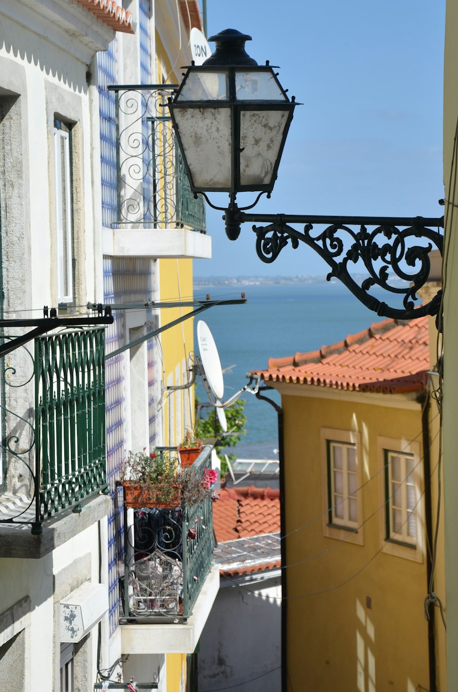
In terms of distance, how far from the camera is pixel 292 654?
1726 cm

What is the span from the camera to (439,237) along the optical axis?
4104mm

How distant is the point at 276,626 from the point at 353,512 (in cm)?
611

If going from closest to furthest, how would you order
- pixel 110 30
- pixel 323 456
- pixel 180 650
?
1. pixel 110 30
2. pixel 180 650
3. pixel 323 456

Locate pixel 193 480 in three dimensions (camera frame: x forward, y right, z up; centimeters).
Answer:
(988, -34, -128)

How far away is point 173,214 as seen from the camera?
10.4 meters

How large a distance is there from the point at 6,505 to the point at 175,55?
419 inches

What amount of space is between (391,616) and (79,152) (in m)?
9.69

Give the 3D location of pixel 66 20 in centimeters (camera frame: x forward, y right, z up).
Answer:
(683, -108, 216)

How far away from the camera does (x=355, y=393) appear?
15.3m

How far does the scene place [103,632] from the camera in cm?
862

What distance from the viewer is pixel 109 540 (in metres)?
9.21

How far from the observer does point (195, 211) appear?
36.2 ft

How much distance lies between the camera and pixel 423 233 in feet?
13.4

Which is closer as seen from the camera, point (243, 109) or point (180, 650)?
point (243, 109)

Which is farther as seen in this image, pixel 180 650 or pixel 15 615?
pixel 180 650

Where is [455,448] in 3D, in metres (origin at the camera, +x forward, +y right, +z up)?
(4.22, 0.92, -0.42)

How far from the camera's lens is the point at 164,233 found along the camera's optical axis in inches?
383

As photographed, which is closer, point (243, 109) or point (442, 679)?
point (243, 109)

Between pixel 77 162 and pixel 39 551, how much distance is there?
3.54 m

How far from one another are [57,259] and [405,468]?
29.0 feet

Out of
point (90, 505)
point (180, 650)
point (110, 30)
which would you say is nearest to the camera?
point (90, 505)

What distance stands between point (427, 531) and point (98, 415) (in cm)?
879
